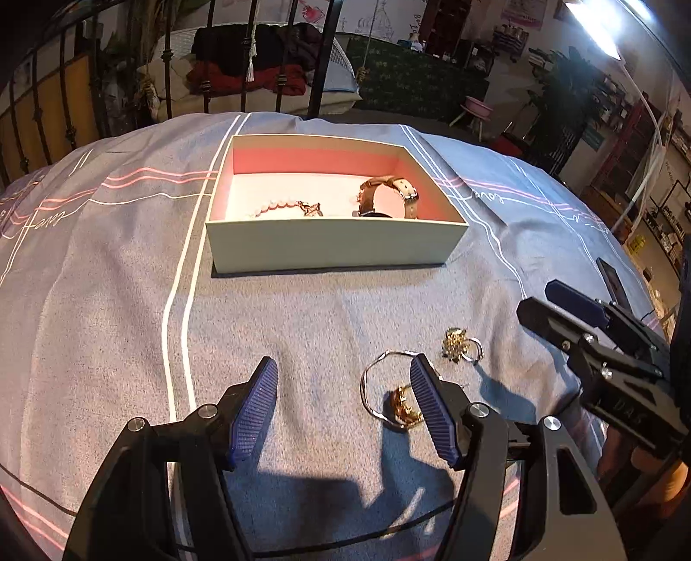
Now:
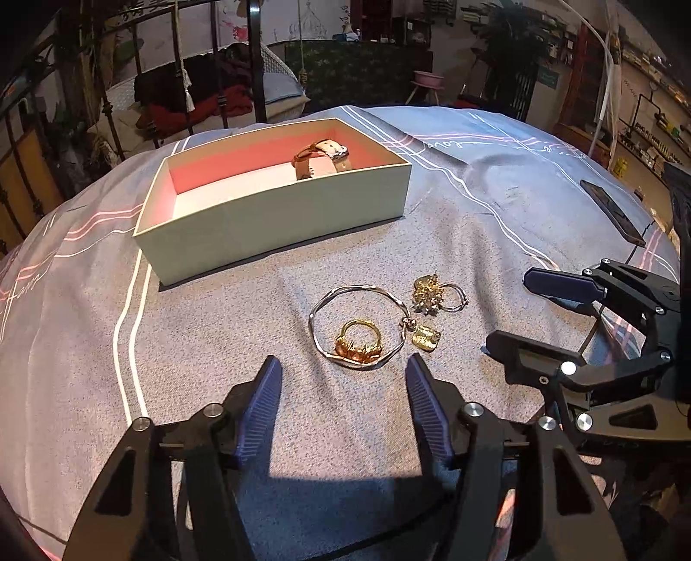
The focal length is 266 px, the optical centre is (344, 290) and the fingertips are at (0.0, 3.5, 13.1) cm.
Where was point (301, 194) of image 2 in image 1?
[370, 230]
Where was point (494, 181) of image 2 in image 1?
[524, 247]
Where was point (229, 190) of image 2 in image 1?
[287, 188]
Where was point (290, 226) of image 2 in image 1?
[352, 254]
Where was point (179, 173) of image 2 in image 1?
[240, 155]
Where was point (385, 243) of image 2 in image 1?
[427, 288]
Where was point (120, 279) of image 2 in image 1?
[168, 252]
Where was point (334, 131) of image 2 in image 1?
[397, 158]
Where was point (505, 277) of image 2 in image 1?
[516, 343]
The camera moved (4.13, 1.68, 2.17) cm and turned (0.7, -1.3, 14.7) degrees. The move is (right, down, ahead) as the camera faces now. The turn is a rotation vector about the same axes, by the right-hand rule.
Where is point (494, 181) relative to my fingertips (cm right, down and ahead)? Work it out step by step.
Match in image 1: (524, 247)
Lens distortion: too large to triangulate
Estimated depth ~ 25.4 cm
Right of the camera ~ 17.3 cm
Down from the camera ~ -12.7 cm
Offset = (right, down, depth) - fingertips = (17.3, -12.7, 25.4) - (0.0, 3.5, 13.1) = (17.3, -16.2, 12.3) cm
Between the fingers? no
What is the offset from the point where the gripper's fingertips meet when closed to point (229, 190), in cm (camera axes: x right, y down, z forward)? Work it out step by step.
Match in image 1: (287, 188)
Lens distortion: too large to triangulate
Estimated depth ~ 24.0 cm
Right of the camera ~ -11.9 cm
Down from the camera ~ -10.3 cm
Offset = (right, down, depth) - fingertips = (-11.9, -10.3, 24.0) - (0.0, 3.5, 13.1) = (-11.9, -13.8, 10.9) cm
Between the fingers? no
